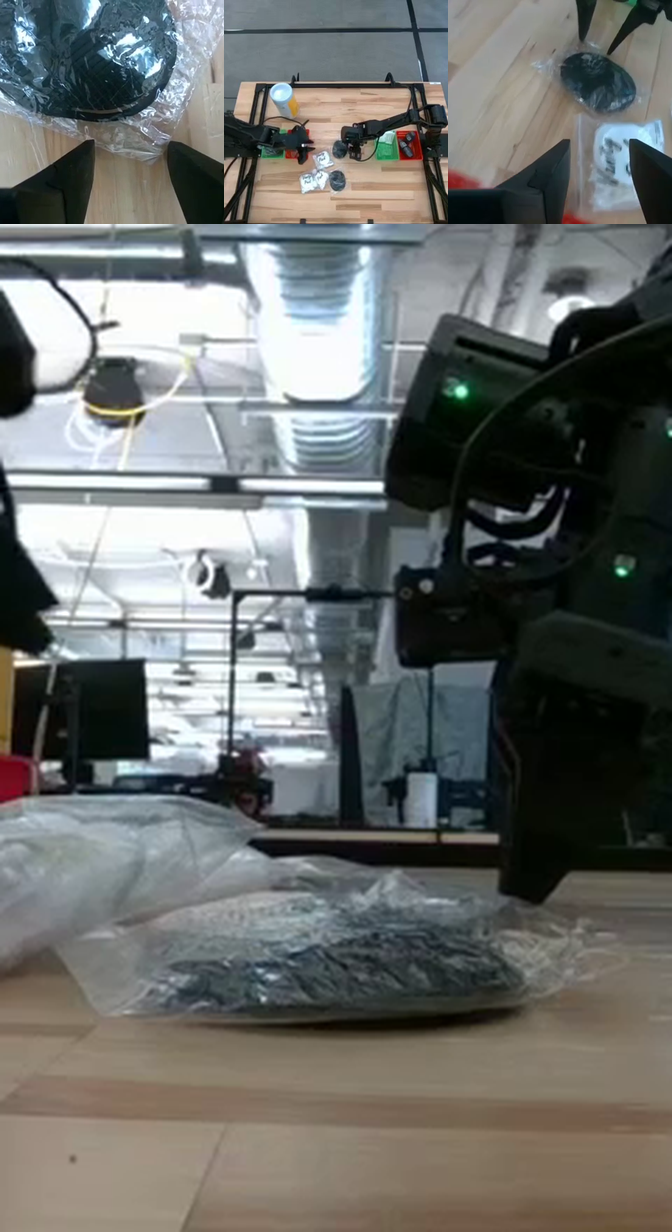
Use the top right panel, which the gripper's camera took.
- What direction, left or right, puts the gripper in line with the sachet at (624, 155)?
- Going by the photo, right.
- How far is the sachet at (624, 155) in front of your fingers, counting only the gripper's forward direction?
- The sachet at (624, 155): 69 mm.
